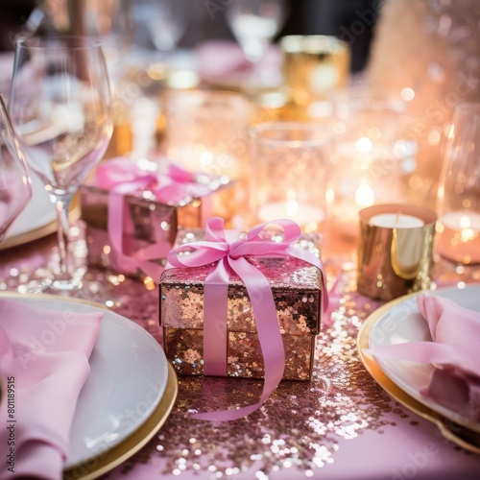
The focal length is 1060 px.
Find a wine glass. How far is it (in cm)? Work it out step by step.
Position in the image: (61, 122)
Opposite edges: (60, 36), (65, 289)
Apparent size = √((65 - 60)² + (289 - 36)²) = 253 px
Physical size ≈ 18.1 cm
Distance = focal length × physical size / apparent size = 1060 × 18.1 / 253 = 75.8 cm
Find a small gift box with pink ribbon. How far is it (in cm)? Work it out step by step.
Position in the image: (242, 302)
Opposite edges: (161, 295), (321, 310)
Apparent size = √((321 - 161)² + (310 - 295)²) = 161 px
Physical size ≈ 9.8 cm
Distance = focal length × physical size / apparent size = 1060 × 9.8 / 161 = 64.5 cm
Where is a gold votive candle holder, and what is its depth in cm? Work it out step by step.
Position in the image: (395, 250)
Opposite edges: (383, 300), (405, 204)
Apparent size = √((405 - 383)² + (300 - 204)²) = 98 px
Physical size ≈ 6.9 cm
Distance = focal length × physical size / apparent size = 1060 × 6.9 / 98 = 74.6 cm
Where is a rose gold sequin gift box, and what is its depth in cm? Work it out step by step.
Position in the image: (240, 316)
Opposite edges: (161, 318), (321, 314)
Apparent size = √((321 - 161)² + (318 - 314)²) = 160 px
Physical size ≈ 9.7 cm
Distance = focal length × physical size / apparent size = 1060 × 9.7 / 160 = 64.3 cm
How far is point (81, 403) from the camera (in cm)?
59.9
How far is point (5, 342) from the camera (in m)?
0.626
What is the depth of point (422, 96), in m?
0.963
